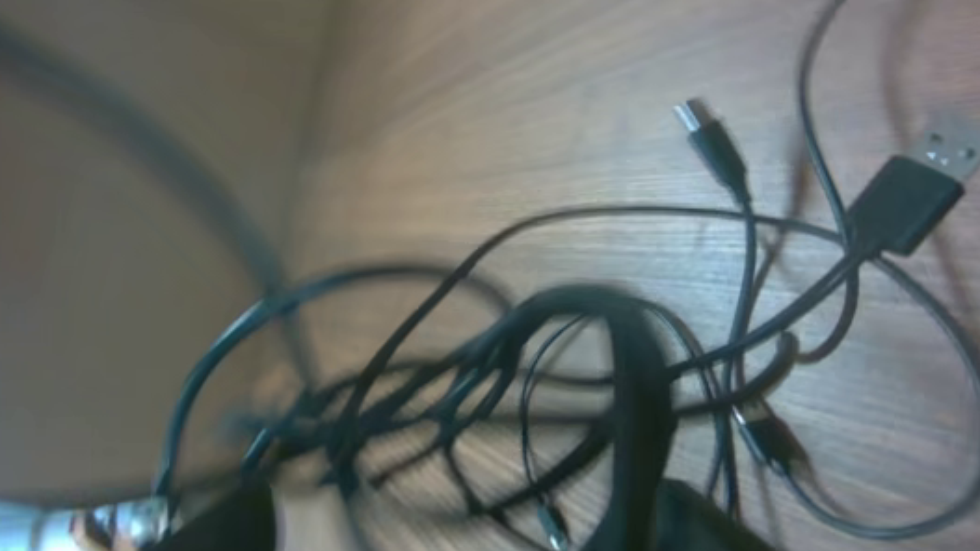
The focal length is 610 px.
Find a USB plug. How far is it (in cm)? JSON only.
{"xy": [910, 196], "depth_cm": 21.3}
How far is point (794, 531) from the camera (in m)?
0.227
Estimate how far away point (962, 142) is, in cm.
20.3
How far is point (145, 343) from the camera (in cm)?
79.6
